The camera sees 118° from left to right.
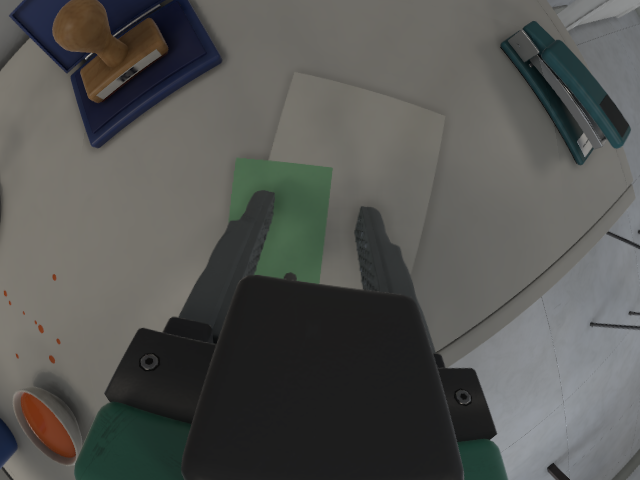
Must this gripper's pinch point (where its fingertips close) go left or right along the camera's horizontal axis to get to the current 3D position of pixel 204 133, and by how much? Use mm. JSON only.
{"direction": "left", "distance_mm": 72}

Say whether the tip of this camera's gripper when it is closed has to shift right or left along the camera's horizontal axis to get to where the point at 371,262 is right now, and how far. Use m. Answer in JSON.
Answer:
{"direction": "right", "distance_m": 0.023}

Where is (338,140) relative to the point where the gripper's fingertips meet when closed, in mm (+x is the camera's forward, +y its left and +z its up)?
(17, -14, 47)

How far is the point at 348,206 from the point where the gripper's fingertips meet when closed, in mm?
29

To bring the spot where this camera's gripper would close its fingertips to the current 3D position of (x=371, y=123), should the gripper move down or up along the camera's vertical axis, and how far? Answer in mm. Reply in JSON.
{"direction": "up", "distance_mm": 59}

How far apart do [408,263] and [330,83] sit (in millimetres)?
126

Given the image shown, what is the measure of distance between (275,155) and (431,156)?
0.328 ft

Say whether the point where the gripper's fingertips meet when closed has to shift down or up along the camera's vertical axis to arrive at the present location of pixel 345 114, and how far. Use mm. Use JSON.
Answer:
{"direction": "up", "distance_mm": 64}

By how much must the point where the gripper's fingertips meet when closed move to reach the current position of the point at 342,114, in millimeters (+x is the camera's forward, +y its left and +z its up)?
(16, -16, 64)

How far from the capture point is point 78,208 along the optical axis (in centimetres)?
18.1

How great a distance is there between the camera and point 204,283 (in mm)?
92

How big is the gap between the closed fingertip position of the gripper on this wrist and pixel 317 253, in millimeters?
32

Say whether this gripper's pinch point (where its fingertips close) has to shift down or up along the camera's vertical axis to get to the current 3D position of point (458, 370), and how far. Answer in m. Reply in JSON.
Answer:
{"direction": "down", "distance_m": 0.046}

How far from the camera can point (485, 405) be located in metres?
0.056

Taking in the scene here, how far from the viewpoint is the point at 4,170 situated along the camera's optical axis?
6.78 inches

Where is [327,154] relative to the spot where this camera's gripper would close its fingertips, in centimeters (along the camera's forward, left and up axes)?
(1.8, -0.7, 3.7)

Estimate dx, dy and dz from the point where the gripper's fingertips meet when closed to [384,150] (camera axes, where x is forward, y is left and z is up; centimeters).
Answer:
(1.9, -4.3, 4.1)

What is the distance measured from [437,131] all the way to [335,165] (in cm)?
7.4

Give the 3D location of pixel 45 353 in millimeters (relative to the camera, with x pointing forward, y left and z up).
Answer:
(186, 244, -101)

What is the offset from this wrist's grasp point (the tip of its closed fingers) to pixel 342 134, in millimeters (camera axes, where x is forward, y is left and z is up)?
(17, -16, 51)
